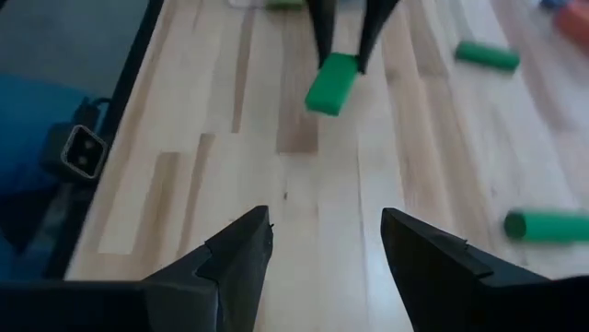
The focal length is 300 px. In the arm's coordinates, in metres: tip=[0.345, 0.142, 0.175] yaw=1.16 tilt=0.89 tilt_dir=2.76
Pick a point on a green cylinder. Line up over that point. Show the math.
Green cylinder: pixel (550, 226)
Spot straight below the gripper: (317, 291)
Offset right in the picture ≈ 0.205 m
Offset up in the picture ≈ 0.049 m
Picture right, in the arm's axes = (cos(yaw), sin(yaw)) = (cos(1.16), sin(1.16)) = (0.399, 0.917)
Picture up, in the arm's axes = (-sin(yaw), cos(yaw)) = (-0.917, 0.399)
Move = offset right × picture right + offset up × picture up = 0.205 × (0.399, 0.917) + 0.049 × (-0.917, 0.399) = (0.037, 0.208) m
Goal = tip + move = (0.345, 0.142) + (0.037, 0.208) = (0.382, 0.350) m
Length of the move = √(0.037² + 0.208²) = 0.211 m
Lined up before the move (within 0.02 m)? 0.211 ≥ 0.02, so no
